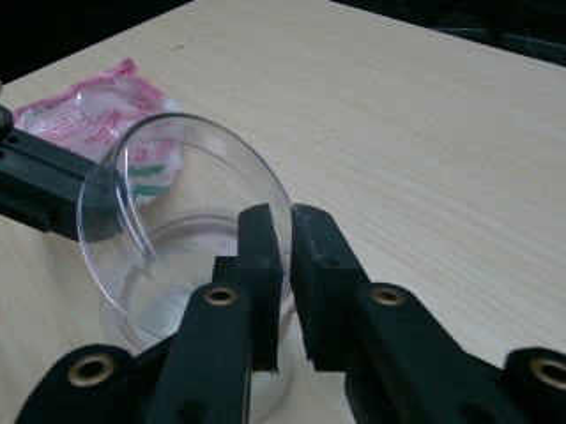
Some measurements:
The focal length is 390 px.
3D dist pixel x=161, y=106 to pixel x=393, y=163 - 212 millimetres
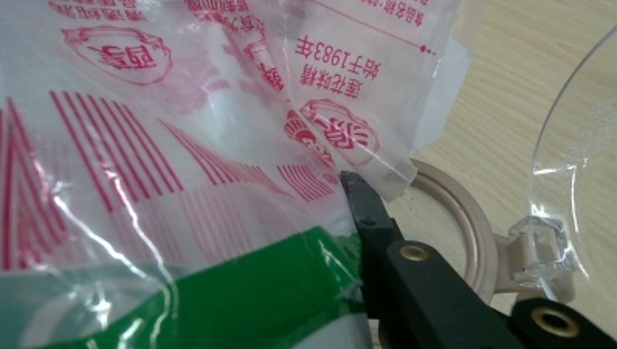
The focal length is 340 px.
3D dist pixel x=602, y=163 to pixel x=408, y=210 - 133 millimetres
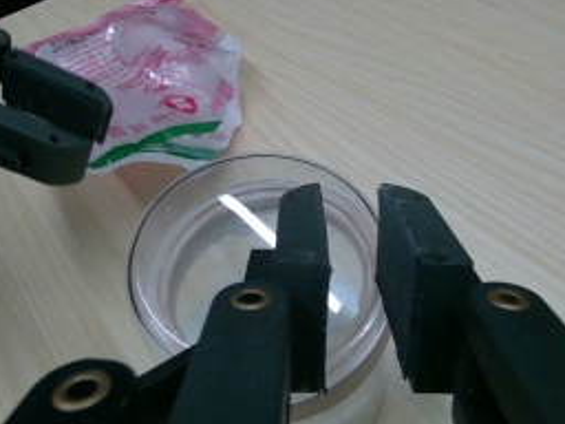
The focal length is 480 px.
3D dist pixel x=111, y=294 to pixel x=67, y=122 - 100 millimetres
